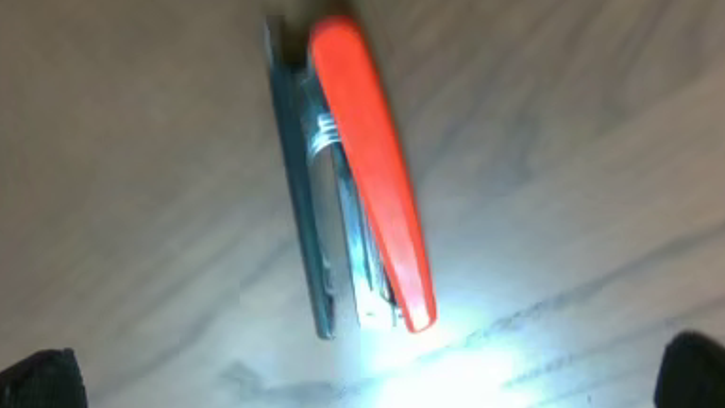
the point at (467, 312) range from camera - 219 millimeters
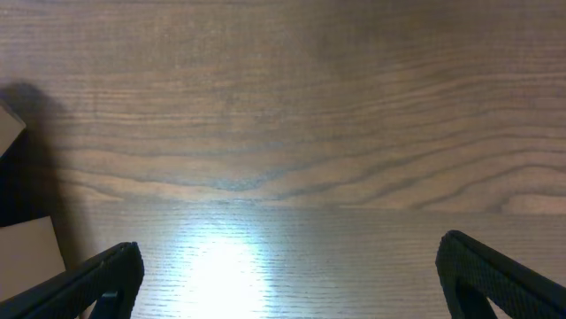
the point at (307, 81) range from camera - 266 millimeters
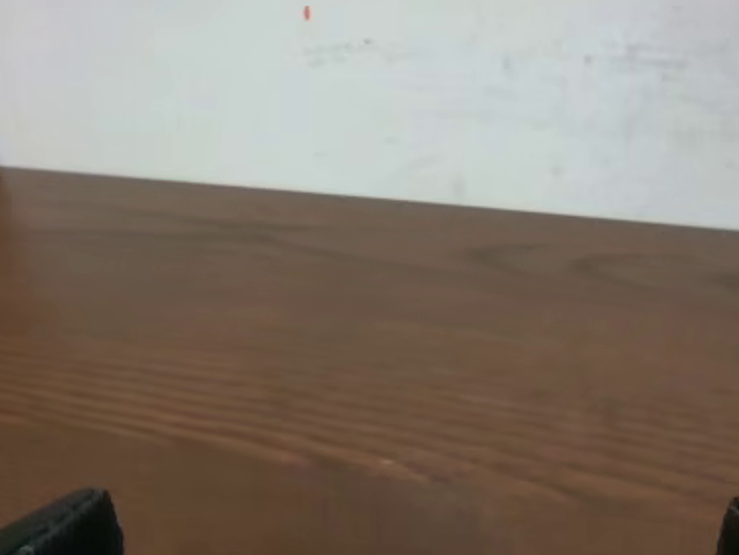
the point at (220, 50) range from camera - 603 millimeters
